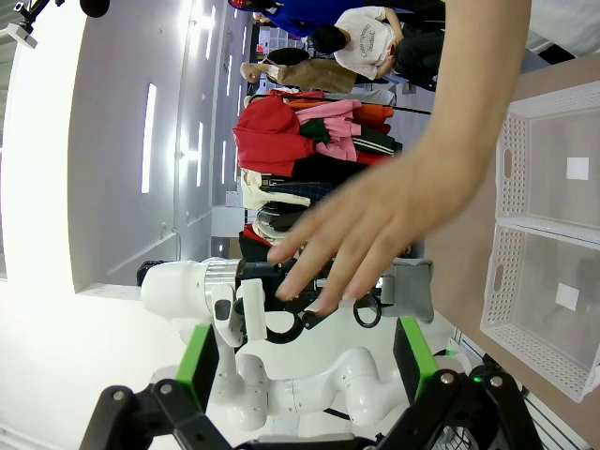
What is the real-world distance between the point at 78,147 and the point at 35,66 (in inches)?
26.20

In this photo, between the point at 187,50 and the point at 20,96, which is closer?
the point at 20,96

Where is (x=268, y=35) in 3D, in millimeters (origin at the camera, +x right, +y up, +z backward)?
(-667, 4088, -6317)

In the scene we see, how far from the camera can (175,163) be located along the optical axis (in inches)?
146.51

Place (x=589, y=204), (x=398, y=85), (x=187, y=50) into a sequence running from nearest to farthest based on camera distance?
1. (x=589, y=204)
2. (x=398, y=85)
3. (x=187, y=50)

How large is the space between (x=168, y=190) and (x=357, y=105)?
2519mm

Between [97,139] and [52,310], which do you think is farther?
[97,139]

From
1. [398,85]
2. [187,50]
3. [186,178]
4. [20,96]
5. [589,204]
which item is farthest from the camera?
[186,178]

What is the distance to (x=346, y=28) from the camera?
184.5 centimetres

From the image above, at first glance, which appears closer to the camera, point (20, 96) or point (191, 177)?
point (20, 96)

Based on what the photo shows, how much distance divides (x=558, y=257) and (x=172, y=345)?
6.365 feet

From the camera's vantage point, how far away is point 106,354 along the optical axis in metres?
1.823

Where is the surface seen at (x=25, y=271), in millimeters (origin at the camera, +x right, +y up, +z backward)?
(-1788, -268, -1689)

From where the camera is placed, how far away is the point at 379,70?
2.000 meters

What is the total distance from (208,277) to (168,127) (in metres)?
3.386

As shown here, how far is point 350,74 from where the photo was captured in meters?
2.808

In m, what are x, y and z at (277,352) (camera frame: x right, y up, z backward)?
(-0.138, -0.723, -1.918)

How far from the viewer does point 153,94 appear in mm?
2826

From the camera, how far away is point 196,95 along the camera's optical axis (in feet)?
13.701

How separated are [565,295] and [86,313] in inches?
88.60

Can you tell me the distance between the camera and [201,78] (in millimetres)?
4311

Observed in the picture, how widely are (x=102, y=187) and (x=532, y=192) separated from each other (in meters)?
2.418

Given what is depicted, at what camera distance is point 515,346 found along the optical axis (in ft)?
1.574
